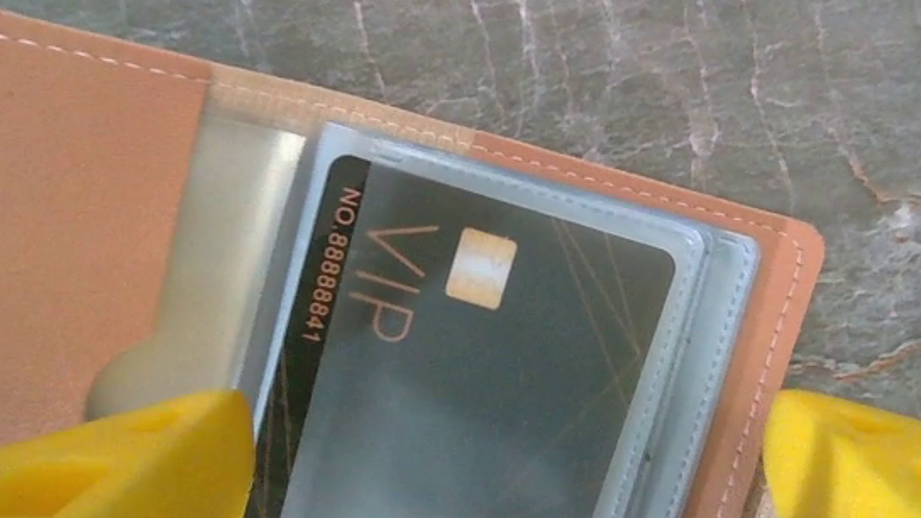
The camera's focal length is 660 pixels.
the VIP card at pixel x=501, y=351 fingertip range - 1 cm
